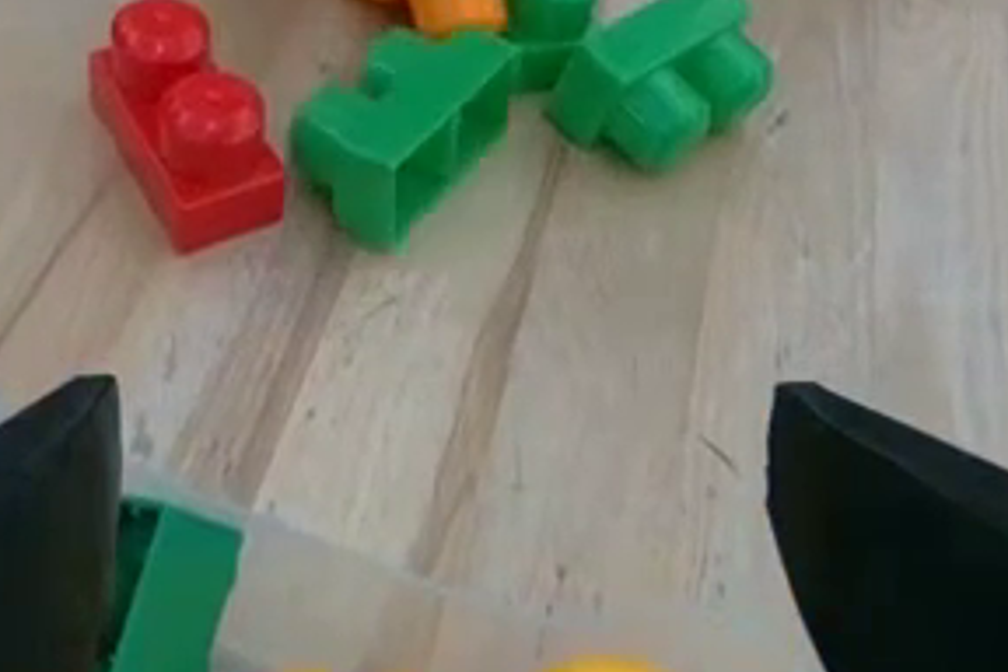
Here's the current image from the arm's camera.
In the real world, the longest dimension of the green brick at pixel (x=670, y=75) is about 2.4 inches.
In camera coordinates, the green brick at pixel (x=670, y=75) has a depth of 12.7 inches.
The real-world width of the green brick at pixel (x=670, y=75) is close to 1.6 inches.
